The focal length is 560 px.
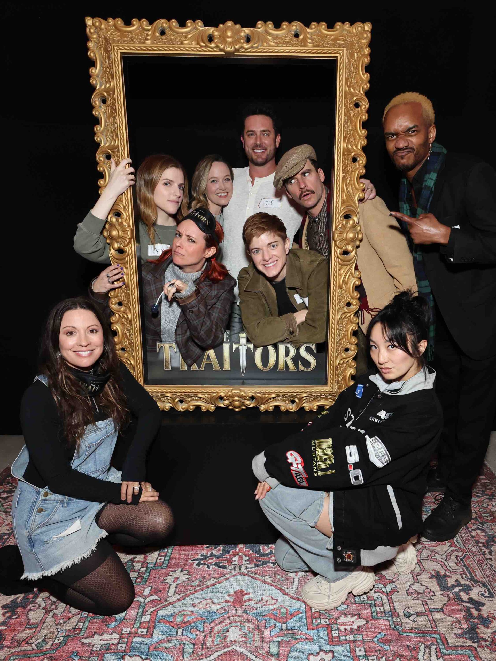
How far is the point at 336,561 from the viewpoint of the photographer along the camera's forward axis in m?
2.34

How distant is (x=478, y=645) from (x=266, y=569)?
0.98 metres

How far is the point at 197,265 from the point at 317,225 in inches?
24.8

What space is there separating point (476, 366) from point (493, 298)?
0.35 m

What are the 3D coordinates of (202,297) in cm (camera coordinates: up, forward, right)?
(16, 278, -23)

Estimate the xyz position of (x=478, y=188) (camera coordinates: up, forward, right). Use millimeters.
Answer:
(666, 2609, 1078)

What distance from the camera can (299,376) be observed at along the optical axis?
288 centimetres

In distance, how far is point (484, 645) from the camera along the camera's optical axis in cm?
228

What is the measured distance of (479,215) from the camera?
2.61 metres

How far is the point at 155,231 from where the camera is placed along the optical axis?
279cm

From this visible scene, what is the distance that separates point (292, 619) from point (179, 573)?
62 centimetres

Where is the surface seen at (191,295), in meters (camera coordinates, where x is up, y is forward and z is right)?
(0.17, 2.77, -0.28)

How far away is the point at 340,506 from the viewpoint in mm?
2373

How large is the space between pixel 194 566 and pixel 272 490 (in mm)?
658

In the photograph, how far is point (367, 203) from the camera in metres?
2.78

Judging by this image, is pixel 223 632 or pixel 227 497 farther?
pixel 227 497

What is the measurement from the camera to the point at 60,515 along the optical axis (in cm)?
244

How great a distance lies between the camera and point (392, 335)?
230 centimetres

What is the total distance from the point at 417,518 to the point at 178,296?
150 centimetres
